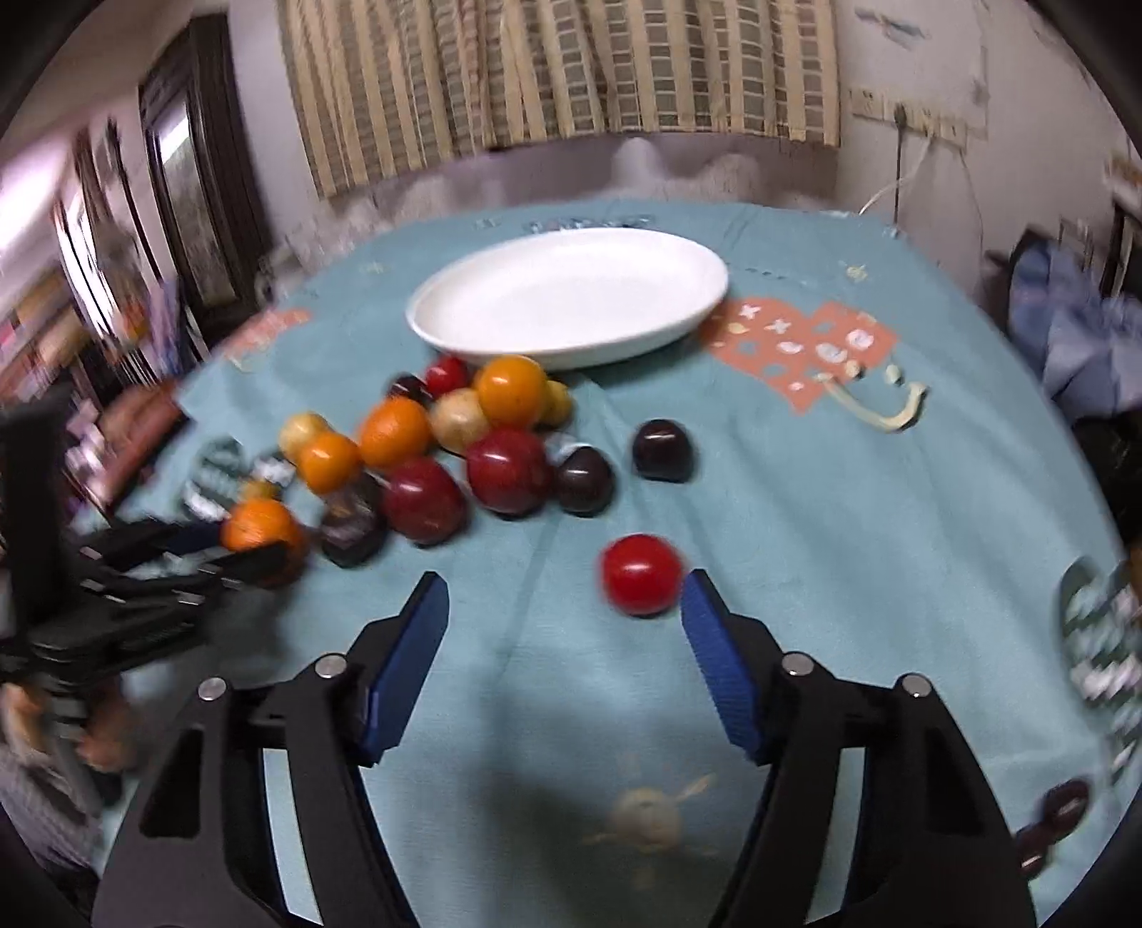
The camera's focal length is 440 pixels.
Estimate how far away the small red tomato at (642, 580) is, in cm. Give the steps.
Actual size ≈ 3.2 cm
Endpoints: (642, 534), (642, 617)
Size in the image = 617 - 534 = 83 px
Distance from the camera = focal length · actual size / size in the image = 440 · 3.2 / 83 = 17.0 cm
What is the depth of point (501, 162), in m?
0.963
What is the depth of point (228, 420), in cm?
32.6
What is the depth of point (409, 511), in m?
0.188
